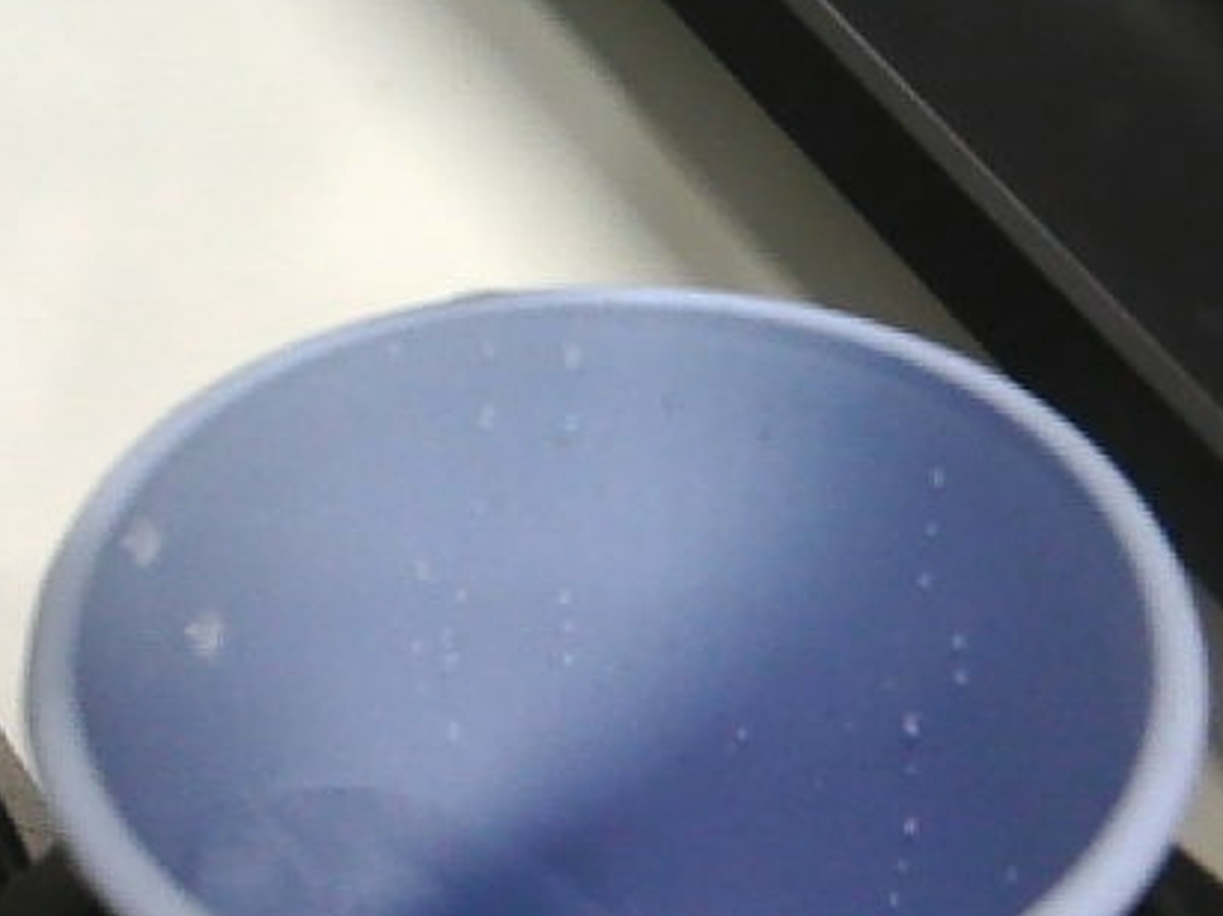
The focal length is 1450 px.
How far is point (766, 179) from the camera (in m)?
0.383
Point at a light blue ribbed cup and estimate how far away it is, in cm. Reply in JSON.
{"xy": [617, 727], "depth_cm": 14.3}
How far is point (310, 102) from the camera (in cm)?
42.7
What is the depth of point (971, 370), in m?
0.117
